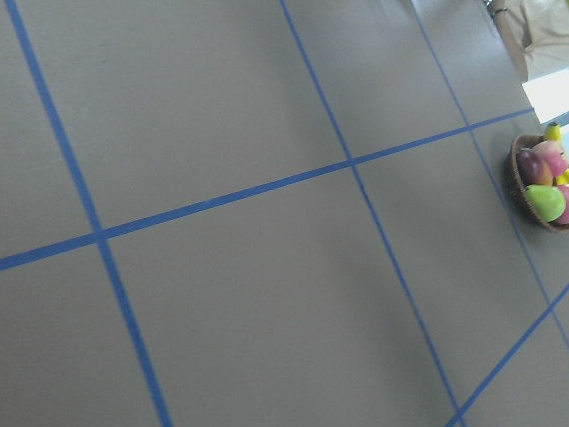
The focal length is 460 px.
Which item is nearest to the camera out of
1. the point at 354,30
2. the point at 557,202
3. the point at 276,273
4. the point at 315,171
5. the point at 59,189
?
the point at 59,189

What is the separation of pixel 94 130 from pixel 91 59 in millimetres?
86

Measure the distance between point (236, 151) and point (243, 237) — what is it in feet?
0.365

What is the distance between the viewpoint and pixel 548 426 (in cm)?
79.3

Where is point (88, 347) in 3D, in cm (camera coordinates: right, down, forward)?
(-17.3, 11.8, 40.5)

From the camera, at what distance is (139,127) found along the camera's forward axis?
50.3cm

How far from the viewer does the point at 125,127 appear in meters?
0.493

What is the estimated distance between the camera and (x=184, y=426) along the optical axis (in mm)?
433

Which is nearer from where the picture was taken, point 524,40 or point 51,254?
point 51,254

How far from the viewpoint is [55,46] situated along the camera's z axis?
0.474 meters

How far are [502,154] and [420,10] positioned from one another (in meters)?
0.363

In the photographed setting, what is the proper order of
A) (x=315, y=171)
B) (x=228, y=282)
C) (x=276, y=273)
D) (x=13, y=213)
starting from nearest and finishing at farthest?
1. (x=13, y=213)
2. (x=228, y=282)
3. (x=276, y=273)
4. (x=315, y=171)

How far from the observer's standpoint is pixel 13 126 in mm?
425

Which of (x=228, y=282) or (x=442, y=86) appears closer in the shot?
(x=228, y=282)

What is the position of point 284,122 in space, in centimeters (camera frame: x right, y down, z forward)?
(-0.1, -12.6, 64.2)

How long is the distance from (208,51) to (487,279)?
61.0 cm

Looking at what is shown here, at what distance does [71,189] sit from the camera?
0.439 m

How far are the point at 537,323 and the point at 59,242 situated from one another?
2.773 feet

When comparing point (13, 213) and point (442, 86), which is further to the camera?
point (442, 86)

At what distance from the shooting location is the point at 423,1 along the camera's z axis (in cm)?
102.4

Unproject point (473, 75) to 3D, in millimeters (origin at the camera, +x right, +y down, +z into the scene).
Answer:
(430, -316, 1054)

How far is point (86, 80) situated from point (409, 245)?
504mm

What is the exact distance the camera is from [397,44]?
89.6 cm
